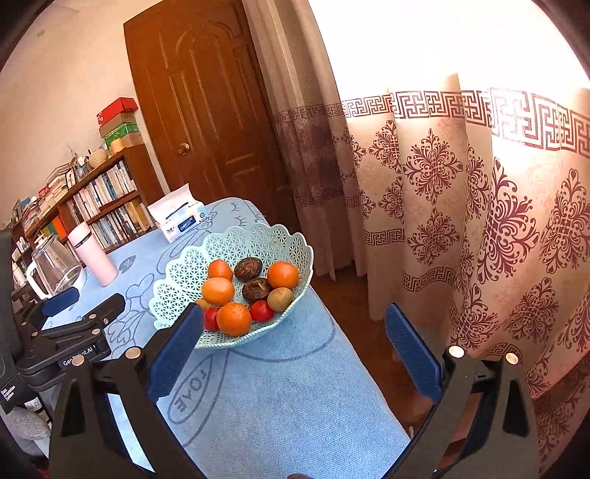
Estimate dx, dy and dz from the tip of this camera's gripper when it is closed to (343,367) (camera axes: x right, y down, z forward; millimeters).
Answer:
(46, 80, 53)

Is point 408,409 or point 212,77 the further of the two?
point 212,77

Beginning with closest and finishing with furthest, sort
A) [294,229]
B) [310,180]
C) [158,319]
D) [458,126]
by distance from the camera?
[158,319], [458,126], [310,180], [294,229]

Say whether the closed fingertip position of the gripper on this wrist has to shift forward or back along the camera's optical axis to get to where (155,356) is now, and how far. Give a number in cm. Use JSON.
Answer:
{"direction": "back", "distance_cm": 6.7}

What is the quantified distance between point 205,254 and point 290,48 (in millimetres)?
855

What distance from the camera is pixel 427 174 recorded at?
0.34 metres

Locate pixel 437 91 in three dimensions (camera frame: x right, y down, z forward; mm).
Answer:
(254, -263, 272)

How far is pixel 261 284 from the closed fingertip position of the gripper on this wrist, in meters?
0.15

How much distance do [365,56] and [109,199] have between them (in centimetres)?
151.9

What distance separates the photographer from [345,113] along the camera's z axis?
1.697 feet

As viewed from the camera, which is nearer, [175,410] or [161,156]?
[175,410]

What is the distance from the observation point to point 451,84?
0.25 metres

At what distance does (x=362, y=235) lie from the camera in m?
1.01

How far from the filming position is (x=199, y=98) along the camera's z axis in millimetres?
1052

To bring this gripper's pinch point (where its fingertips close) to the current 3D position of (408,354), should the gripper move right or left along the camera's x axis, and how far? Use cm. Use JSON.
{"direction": "right", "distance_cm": 4.7}

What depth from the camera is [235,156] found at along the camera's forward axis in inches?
49.88

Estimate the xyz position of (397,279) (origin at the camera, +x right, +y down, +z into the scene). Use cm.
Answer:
(37.2, 13.4, 73.9)

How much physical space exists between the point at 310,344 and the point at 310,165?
81.9cm

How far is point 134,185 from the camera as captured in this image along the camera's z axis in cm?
107.8

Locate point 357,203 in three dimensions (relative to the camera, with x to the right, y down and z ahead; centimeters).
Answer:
(28.3, -16.3, 94.9)

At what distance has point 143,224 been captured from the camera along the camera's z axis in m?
1.18

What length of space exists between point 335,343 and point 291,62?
0.94 metres

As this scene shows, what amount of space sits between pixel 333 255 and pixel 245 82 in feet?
3.63

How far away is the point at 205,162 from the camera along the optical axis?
1.25 meters

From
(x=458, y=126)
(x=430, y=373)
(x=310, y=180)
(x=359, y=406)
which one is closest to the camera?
(x=430, y=373)

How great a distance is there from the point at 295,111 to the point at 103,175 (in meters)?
1.21
